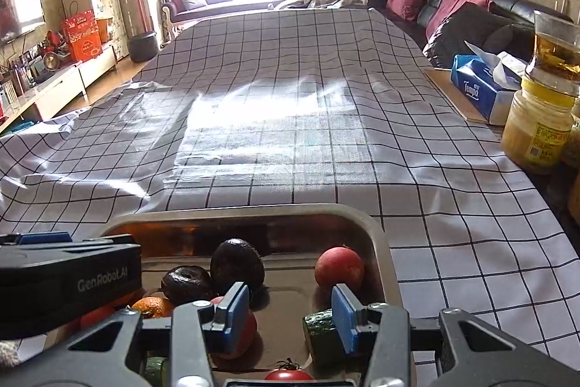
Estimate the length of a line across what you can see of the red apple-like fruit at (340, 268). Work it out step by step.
True size ≈ 3.5 cm
Edge pixels: (315, 267), (364, 269)
Apparent size = √((364 - 315)² + (269 - 267)²) = 49 px
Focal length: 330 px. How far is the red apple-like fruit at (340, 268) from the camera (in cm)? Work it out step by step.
Distance = focal length × true size / apparent size = 330 × 3.5 / 49 = 23.6 cm
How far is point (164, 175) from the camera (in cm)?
35.0
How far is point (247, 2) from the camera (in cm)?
358.8
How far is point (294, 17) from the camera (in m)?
0.668
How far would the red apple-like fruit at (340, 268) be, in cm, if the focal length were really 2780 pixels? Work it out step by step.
Distance = focal length × true size / apparent size = 2780 × 3.5 / 49 = 198.6 cm
